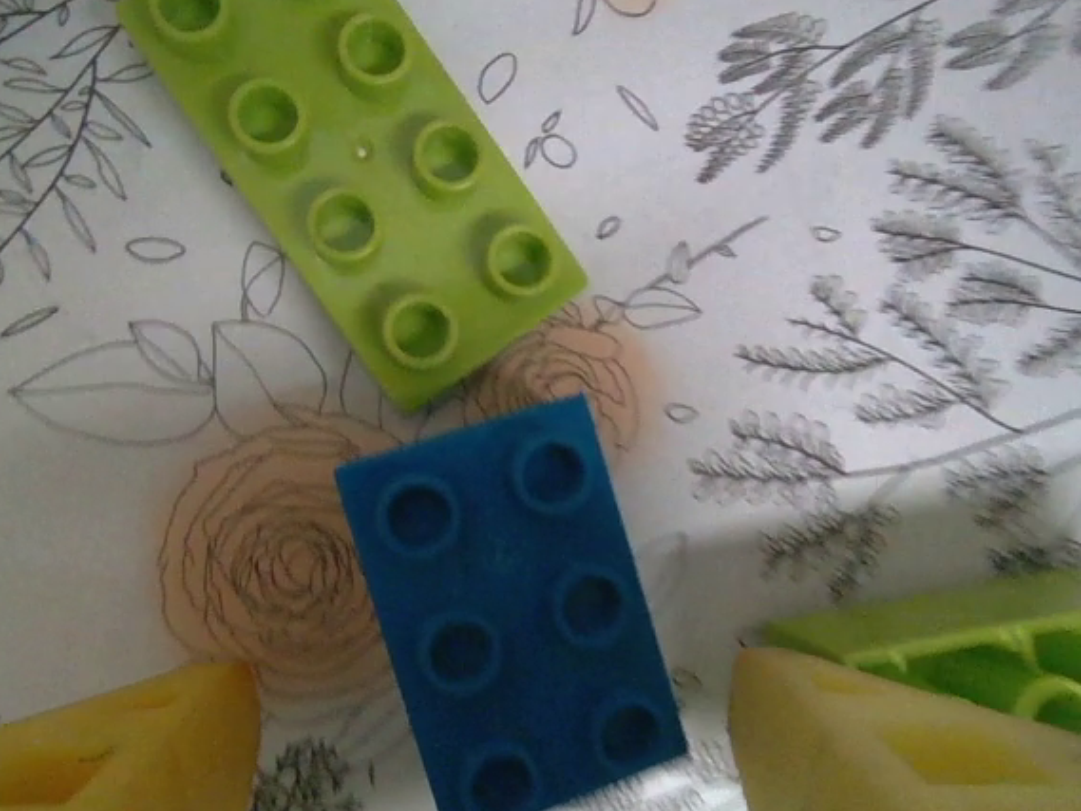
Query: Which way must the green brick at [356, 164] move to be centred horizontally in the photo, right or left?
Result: Right
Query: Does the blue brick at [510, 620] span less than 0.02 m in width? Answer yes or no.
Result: No
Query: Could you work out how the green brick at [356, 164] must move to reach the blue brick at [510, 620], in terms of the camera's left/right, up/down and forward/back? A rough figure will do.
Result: Right by 0.02 m, then down by 0.06 m, then back by 0.01 m
